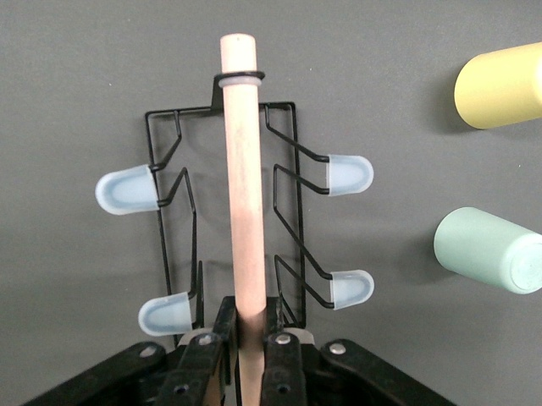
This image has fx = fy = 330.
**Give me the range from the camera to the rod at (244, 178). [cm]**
13.0cm

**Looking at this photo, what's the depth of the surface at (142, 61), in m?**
0.284m

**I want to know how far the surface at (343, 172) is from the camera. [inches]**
6.4in

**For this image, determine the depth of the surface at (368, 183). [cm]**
16.6cm

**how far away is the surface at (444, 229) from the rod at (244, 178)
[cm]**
29.3cm

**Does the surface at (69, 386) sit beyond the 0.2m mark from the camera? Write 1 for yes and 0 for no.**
0

